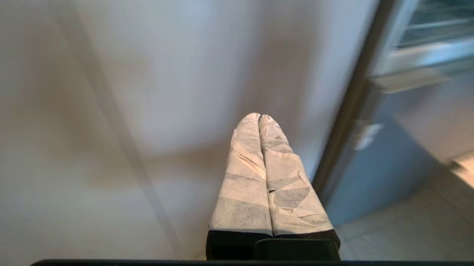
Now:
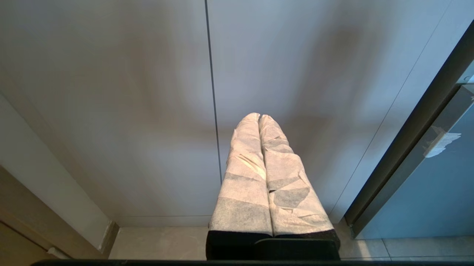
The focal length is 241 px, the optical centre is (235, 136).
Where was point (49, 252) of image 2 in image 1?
out of view
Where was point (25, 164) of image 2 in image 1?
out of view
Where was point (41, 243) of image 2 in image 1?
out of view
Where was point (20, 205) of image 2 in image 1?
out of view
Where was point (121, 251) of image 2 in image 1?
out of view
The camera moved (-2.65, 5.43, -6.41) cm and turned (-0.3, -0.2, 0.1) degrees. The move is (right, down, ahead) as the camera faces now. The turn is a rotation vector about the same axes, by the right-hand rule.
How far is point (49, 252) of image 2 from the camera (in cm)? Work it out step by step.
Match in image 1: out of view, so can't triangulate
Depth ~ 67.3 cm
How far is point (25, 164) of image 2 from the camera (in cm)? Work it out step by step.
Match in image 1: out of view, so can't triangulate
Depth ~ 59.6 cm
